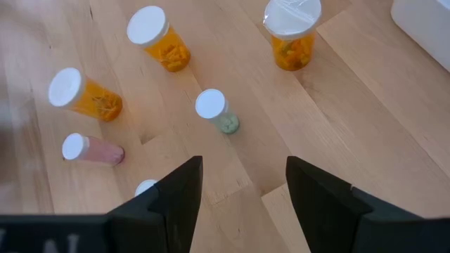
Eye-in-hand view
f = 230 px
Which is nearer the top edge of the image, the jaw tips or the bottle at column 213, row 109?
the bottle at column 213, row 109
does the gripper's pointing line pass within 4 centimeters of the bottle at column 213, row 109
yes
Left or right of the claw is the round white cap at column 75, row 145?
left
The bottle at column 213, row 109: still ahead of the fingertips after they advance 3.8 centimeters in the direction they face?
yes
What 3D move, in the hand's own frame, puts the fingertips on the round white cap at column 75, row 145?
left: 15.4 centimeters, down: 3.9 centimeters, forward: 10.2 centimeters
